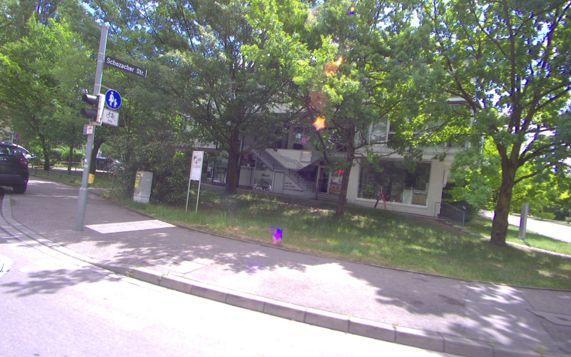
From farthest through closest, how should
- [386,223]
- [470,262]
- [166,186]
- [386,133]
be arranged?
[386,133] > [386,223] > [166,186] > [470,262]

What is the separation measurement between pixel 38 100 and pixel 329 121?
2187cm

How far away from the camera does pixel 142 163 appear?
10578 mm

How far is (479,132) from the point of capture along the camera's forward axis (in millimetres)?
8439

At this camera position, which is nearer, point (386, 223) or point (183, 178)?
point (183, 178)

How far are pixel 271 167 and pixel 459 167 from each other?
17215 mm

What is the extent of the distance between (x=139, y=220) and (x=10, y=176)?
5.05 metres

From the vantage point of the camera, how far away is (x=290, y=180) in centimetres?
2331

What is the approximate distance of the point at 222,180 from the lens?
97.6 ft

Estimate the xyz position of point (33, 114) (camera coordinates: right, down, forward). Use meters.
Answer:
(-16.84, -4.60, 19.54)

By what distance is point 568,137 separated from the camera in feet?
20.5

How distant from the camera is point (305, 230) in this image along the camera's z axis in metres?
9.34

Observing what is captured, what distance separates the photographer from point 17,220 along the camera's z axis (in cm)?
665

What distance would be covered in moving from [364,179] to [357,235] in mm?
15157

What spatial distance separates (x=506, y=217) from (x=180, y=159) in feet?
40.5

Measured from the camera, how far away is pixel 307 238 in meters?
8.15

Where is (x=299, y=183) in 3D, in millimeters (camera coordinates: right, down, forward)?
(944, -250, 22793)

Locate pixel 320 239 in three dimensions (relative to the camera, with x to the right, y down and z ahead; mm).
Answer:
(934, 1408, 8083)

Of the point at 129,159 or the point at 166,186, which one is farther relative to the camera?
the point at 166,186

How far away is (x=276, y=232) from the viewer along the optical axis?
813 cm

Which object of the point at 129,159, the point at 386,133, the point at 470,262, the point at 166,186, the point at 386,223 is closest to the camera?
the point at 470,262

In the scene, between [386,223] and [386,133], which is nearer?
[386,223]

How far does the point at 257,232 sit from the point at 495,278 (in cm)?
550
